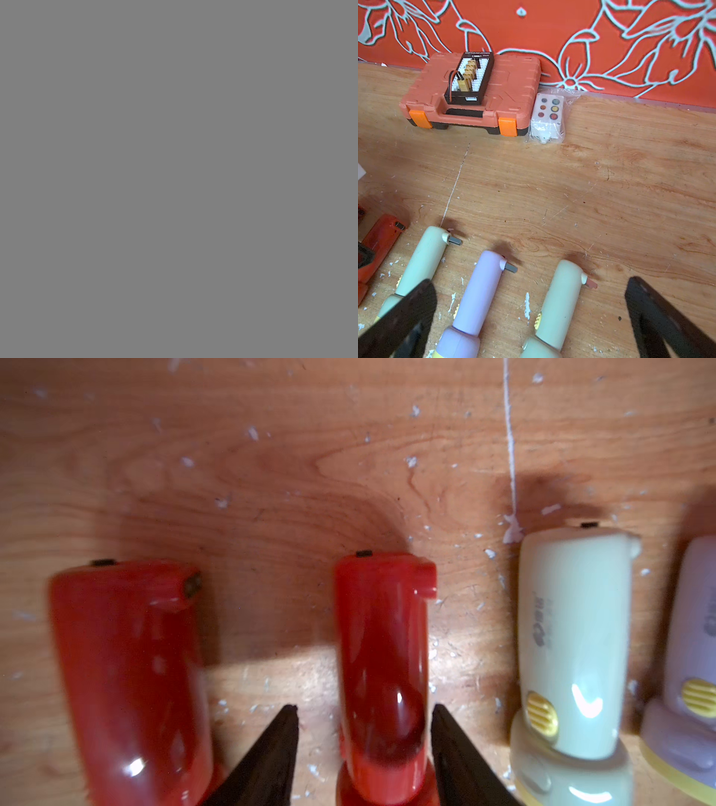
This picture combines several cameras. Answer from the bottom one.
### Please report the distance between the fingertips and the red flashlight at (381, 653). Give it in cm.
2.9 cm

